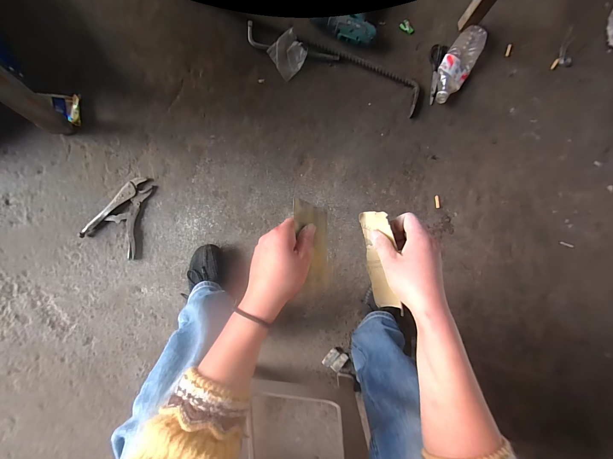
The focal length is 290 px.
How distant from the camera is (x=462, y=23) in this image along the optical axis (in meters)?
0.76

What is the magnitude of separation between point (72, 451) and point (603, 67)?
1.80m

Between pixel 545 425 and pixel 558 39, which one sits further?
pixel 545 425

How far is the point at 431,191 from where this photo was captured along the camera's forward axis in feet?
2.71

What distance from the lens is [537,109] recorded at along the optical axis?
0.81 metres

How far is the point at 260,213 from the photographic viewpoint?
78.3 cm

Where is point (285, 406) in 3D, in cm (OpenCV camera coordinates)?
(-5.9, 50.7, 81.9)

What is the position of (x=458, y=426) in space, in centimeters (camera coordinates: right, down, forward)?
(15.5, 20.1, 29.1)

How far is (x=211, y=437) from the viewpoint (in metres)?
0.26

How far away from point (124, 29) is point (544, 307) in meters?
1.40

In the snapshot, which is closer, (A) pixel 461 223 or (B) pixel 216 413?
(B) pixel 216 413

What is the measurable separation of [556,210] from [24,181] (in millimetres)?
1466

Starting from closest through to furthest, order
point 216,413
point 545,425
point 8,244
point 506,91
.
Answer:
1. point 216,413
2. point 8,244
3. point 506,91
4. point 545,425

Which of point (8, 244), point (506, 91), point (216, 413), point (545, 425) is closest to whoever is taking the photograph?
point (216, 413)

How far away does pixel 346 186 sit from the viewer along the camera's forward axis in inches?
31.71

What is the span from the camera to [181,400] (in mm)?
268

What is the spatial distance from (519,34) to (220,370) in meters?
1.09

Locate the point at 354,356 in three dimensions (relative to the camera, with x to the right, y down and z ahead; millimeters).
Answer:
(127, 334, 752)

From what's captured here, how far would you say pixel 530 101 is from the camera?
2.664ft

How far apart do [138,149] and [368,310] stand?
0.76m

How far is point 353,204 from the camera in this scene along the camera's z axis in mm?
810

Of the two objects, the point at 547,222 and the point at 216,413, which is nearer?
the point at 216,413

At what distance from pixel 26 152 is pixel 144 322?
522 millimetres
